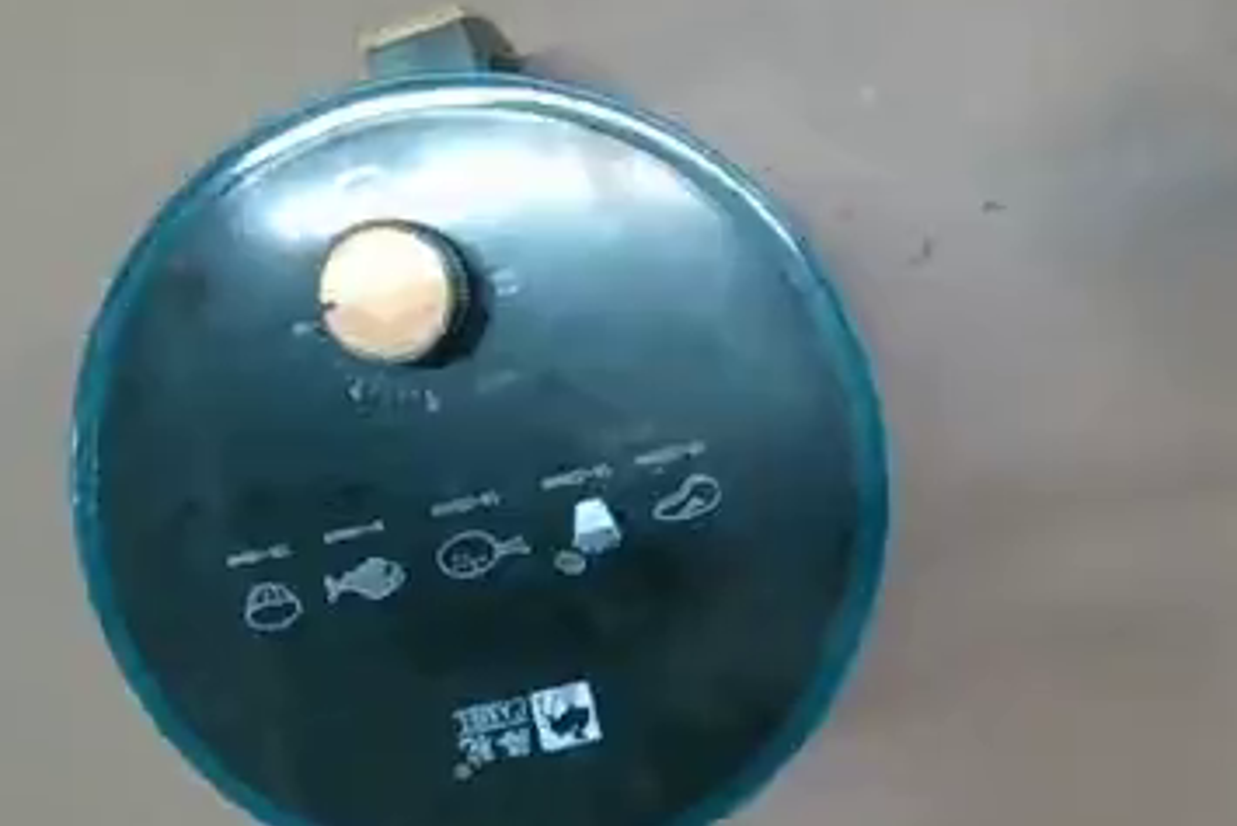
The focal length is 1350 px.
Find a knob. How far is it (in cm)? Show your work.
Position in the image: (388, 294)
Endpoints: (318, 284), (456, 304)
Size in pixels = √((456 − 318)² + (304 − 284)²) = 139 px
Real size ≈ 3.3 cm
Distance from the camera = focal length × real size ÷ size in pixels = 1350 × 3.3 ÷ 139 = 32.1 cm
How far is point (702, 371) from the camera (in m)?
0.334
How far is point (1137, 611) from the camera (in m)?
0.599
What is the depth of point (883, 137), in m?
0.575
